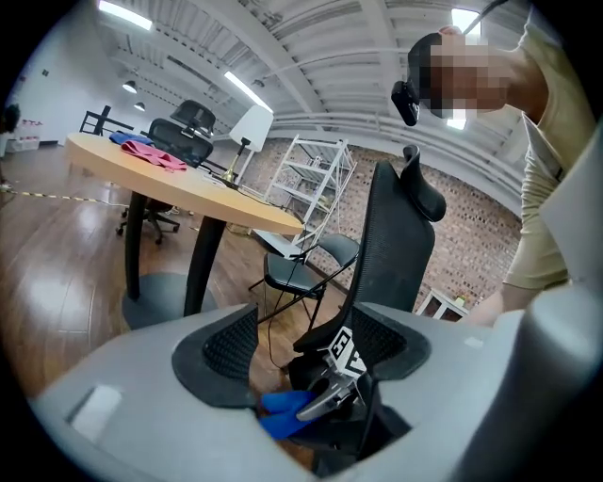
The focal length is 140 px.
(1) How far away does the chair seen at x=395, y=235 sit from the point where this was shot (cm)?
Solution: Approximately 34.9 cm
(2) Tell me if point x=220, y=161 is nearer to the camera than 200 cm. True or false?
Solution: False
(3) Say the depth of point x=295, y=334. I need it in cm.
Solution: Approximately 88.6 cm
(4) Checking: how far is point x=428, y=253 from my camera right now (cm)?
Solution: Approximately 47.7 cm
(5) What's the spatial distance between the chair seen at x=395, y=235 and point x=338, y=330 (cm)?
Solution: Approximately 28.2 cm
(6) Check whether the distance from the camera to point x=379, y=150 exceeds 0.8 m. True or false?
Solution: True
